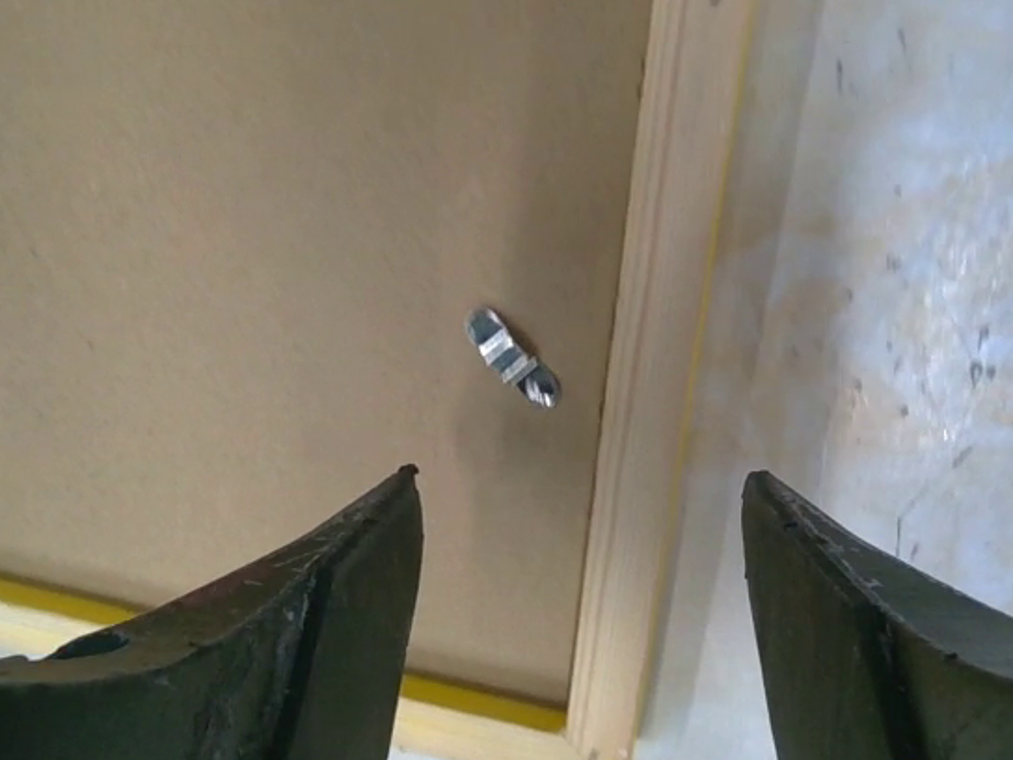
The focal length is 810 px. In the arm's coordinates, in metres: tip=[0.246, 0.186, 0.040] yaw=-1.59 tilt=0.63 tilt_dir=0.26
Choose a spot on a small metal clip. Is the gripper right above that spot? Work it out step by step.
Small metal clip: at (524, 371)
Going straight down, the gripper lands at: (605, 444)
Offset right in the image: about -0.017 m
Offset up in the image: about 0.015 m
Image right, in the arm's axes = (cos(yaw), sin(yaw)) = (cos(-1.59), sin(-1.59)) = (-0.019, -1.000)
Image up, in the arm's axes = (-sin(yaw), cos(yaw)) = (1.000, -0.019)
Move = offset right * image right + offset up * image up = -0.017 * (-0.019, -1.000) + 0.015 * (1.000, -0.019) = (0.015, 0.017) m
New position = tip + move = (0.246, 0.186) + (0.015, 0.017) = (0.261, 0.203) m
Distance to move = sqrt(0.015^2 + 0.017^2) = 0.023 m
Lined up (within 0.02 m)? 0.023 >= 0.02, so no
